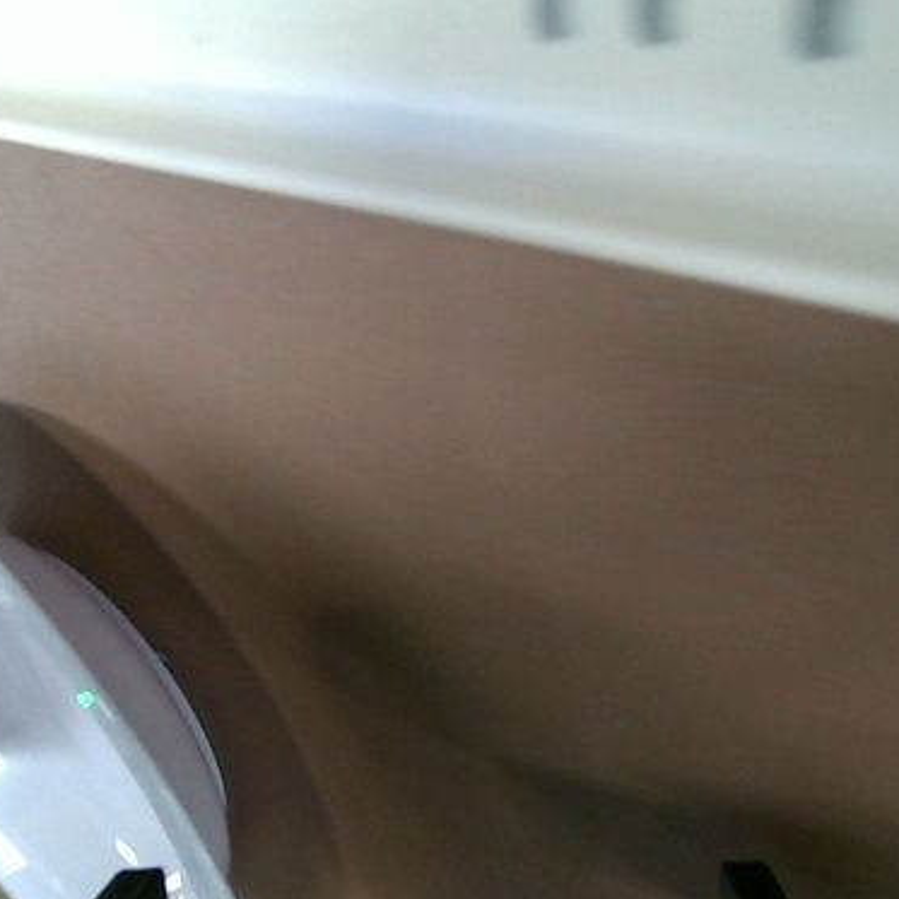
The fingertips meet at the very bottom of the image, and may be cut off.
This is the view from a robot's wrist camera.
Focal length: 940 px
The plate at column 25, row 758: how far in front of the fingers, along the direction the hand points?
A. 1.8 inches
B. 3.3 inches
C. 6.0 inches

C.

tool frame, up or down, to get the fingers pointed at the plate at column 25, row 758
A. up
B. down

B.

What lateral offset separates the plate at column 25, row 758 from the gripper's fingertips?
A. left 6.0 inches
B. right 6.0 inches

A.

